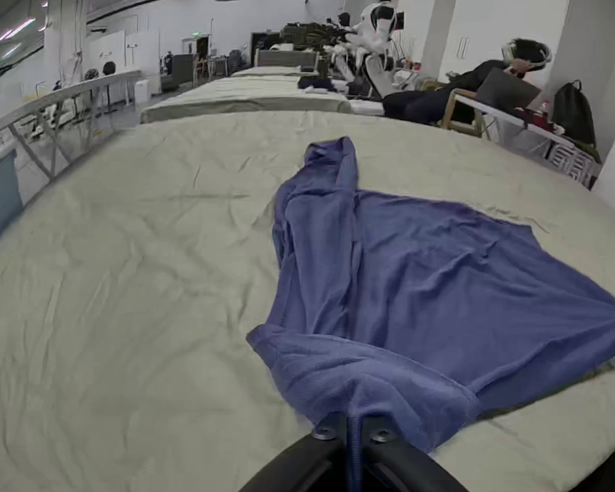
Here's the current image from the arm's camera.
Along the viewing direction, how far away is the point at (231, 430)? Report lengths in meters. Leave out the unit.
0.174
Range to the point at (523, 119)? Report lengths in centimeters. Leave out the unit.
99.2
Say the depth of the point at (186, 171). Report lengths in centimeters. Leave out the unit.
52.6
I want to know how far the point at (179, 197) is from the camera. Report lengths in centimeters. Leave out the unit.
44.3
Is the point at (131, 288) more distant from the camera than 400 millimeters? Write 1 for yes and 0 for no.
0
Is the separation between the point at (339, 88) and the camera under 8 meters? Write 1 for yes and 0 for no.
1
